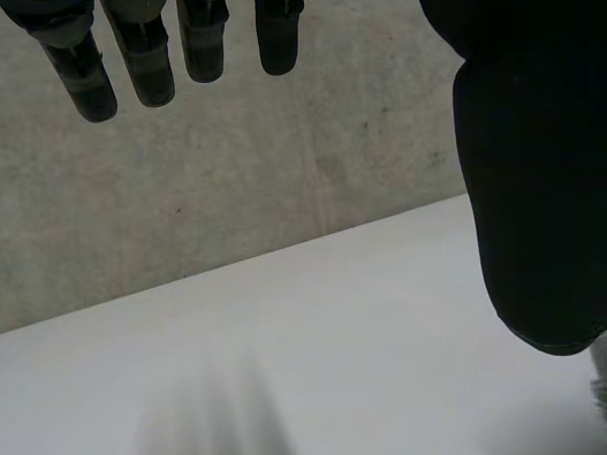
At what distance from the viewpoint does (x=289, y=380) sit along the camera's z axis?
345mm

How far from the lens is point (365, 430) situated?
0.274m

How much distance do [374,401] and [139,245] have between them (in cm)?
46.2

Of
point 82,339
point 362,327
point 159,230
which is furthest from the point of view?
point 159,230

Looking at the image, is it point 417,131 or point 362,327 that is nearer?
point 362,327

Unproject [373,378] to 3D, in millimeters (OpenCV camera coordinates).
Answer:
(51, 110, 324)

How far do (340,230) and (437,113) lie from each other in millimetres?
246

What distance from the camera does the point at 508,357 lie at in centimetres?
31.7

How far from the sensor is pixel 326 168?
70.6 centimetres

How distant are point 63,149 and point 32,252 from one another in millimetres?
150

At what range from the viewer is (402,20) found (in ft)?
2.279

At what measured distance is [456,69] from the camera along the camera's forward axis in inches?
28.92

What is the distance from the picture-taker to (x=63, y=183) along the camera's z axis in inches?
23.96

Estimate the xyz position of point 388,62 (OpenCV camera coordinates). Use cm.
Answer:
(13.0, -25.1, 70.1)

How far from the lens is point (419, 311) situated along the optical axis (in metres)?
0.411

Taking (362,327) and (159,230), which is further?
(159,230)

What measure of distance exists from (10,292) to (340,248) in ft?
1.526

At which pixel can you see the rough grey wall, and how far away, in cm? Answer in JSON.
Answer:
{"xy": [215, 197], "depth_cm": 66.8}
